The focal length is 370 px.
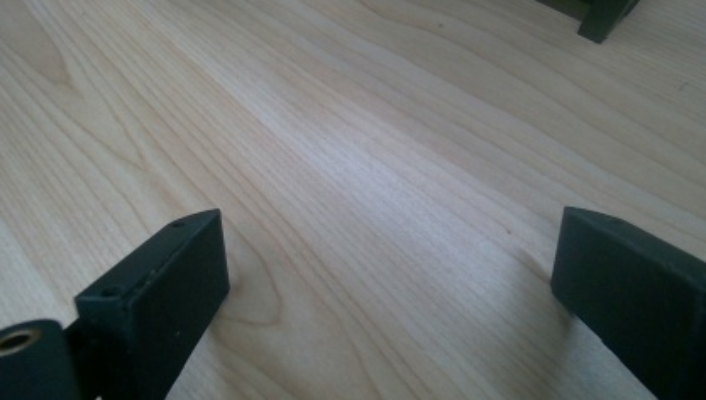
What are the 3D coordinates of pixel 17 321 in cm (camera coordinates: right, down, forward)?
(-8.8, 3.2, 9.7)

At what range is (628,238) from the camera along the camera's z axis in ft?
0.23

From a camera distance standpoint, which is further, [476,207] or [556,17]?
[556,17]

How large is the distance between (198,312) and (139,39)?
12.2 centimetres

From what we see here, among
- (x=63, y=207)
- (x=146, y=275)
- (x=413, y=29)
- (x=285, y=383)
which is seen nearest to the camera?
(x=146, y=275)

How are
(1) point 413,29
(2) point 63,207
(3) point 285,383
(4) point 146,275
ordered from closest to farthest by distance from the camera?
1. (4) point 146,275
2. (3) point 285,383
3. (2) point 63,207
4. (1) point 413,29

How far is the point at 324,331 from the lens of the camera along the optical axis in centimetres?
9.5

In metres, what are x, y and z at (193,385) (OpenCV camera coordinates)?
(-0.039, 0.046, 0.090)

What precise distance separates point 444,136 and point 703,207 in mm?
81

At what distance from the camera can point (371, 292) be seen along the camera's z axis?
100 mm

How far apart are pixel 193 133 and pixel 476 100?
0.10 m

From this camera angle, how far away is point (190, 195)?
113mm

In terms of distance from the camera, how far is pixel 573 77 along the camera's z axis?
0.447 feet

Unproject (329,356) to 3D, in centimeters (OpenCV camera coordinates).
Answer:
(-0.6, 4.0, 9.3)

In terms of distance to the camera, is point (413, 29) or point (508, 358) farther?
point (413, 29)

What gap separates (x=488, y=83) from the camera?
0.14 meters

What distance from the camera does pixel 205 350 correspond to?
93 mm

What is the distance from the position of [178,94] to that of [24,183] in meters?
0.06

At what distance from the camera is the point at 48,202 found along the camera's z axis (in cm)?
11.2

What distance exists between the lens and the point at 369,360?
0.302 feet

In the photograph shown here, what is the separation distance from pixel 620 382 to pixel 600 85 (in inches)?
3.99

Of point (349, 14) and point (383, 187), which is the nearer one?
point (383, 187)
